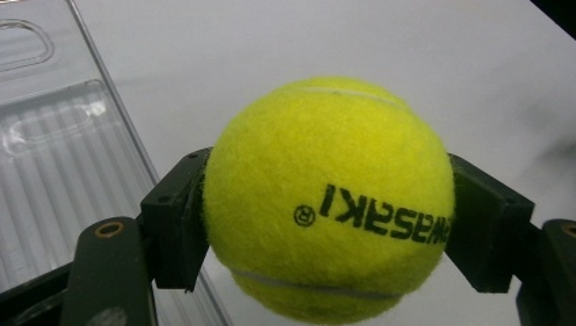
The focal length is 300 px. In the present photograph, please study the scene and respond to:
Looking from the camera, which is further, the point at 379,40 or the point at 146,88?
the point at 379,40

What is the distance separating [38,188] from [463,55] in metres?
0.436

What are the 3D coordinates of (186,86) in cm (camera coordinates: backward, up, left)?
(-25.0, 6.6, 8.6)

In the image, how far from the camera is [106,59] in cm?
24.5

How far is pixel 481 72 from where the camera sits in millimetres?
348

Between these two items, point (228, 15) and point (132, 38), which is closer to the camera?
point (132, 38)

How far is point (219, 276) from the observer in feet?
0.638

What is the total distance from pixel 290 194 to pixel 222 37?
273mm

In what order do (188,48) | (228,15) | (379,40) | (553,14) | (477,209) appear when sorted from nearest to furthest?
1. (477,209)
2. (188,48)
3. (228,15)
4. (379,40)
5. (553,14)

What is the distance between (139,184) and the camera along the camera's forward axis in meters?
0.209

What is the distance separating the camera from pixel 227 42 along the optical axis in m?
0.280

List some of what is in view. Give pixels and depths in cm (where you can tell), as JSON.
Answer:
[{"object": "yellow tennis ball", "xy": [329, 197], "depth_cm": 4.7}, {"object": "ribbed clear plastic tray", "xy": [61, 169]}, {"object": "white counter", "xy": [285, 41], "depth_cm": 29.7}]

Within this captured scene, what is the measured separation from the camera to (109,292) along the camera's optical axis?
0.049 metres

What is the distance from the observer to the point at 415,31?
1.148 ft

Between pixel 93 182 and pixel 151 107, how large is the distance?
7.1 centimetres

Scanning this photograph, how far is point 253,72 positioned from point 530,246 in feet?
0.803

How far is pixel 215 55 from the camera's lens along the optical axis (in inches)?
10.67

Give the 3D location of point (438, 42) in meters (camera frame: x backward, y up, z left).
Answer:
(-0.352, 0.145, -0.180)
